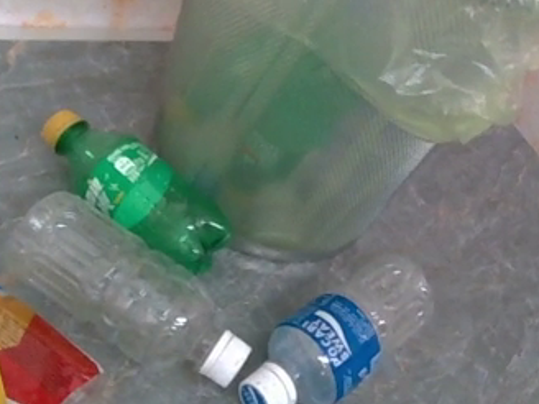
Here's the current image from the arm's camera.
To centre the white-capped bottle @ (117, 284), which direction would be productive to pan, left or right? Left.
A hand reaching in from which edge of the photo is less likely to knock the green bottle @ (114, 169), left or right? Right.
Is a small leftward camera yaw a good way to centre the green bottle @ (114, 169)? Yes.
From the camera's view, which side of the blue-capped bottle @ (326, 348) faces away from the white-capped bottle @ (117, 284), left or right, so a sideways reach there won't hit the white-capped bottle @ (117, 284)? Right.
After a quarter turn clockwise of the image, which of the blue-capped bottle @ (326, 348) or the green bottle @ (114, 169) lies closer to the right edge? The green bottle.
